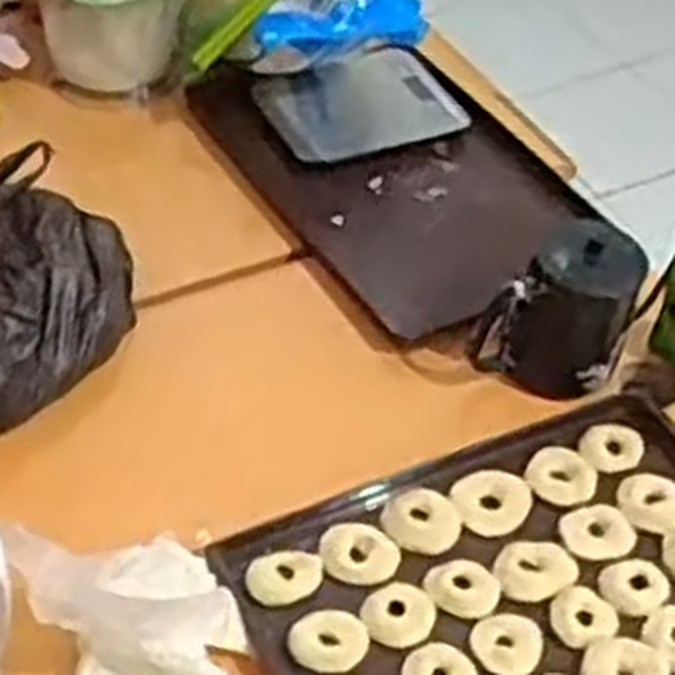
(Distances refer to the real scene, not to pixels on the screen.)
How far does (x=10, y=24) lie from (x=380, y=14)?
36.8cm

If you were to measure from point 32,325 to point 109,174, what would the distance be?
292 mm

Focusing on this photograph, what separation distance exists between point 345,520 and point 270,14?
0.466 meters

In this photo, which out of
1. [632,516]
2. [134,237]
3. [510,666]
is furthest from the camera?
[134,237]

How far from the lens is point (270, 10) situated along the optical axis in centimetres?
112.5

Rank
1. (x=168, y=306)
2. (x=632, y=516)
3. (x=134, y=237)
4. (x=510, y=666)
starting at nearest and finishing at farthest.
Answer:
1. (x=510, y=666)
2. (x=632, y=516)
3. (x=168, y=306)
4. (x=134, y=237)

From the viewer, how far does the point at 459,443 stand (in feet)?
3.320

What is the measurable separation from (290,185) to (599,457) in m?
0.363

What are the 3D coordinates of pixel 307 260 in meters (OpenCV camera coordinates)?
(-0.025, -0.062, 1.061)

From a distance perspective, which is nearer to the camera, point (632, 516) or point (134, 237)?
point (632, 516)

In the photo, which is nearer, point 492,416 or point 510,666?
point 510,666

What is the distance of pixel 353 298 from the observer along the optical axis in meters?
1.046

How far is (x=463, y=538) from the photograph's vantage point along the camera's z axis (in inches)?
35.53

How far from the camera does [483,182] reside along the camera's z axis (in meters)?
1.158

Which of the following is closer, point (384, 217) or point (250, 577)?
point (250, 577)

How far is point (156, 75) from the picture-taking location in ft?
3.910

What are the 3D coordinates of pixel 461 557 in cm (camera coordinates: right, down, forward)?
(8.5, 15.2, 89.5)

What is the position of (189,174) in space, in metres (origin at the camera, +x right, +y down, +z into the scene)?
(-0.129, -0.142, 1.123)

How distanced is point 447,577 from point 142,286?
45.1 cm

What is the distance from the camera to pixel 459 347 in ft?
3.300

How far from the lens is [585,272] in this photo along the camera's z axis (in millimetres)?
965

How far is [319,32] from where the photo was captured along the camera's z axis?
1098mm

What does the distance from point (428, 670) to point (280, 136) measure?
54.9cm
